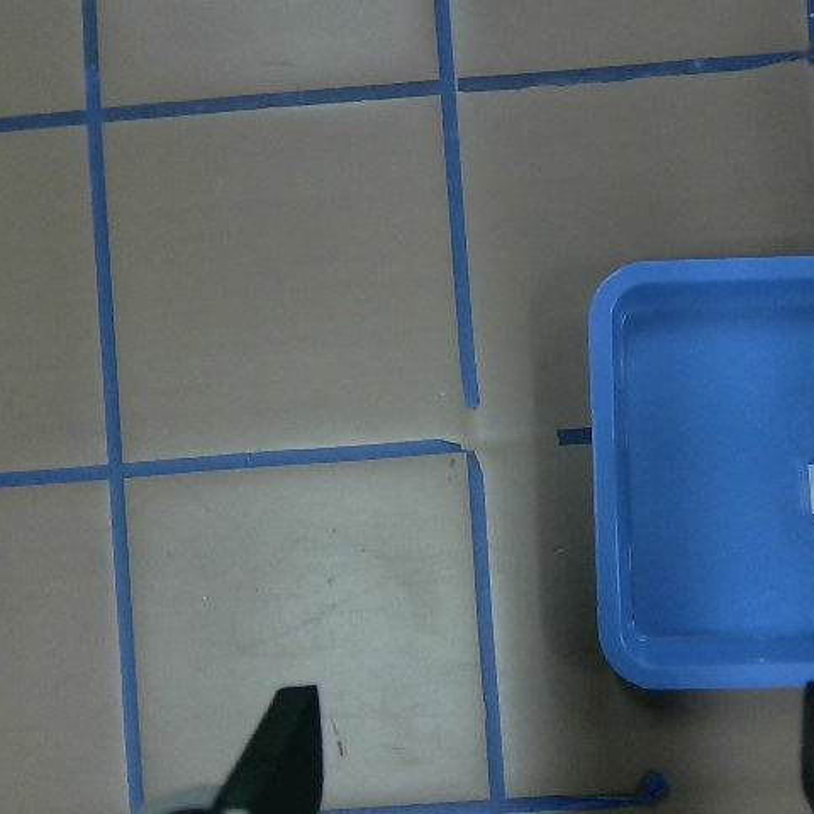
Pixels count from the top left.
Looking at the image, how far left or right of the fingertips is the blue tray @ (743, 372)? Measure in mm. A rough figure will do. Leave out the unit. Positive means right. 142
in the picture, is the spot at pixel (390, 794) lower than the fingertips Yes.
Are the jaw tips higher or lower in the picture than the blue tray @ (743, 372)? Lower.
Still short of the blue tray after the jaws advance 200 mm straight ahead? Yes.
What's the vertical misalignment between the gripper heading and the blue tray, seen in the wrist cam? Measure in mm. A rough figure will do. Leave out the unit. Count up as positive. 42
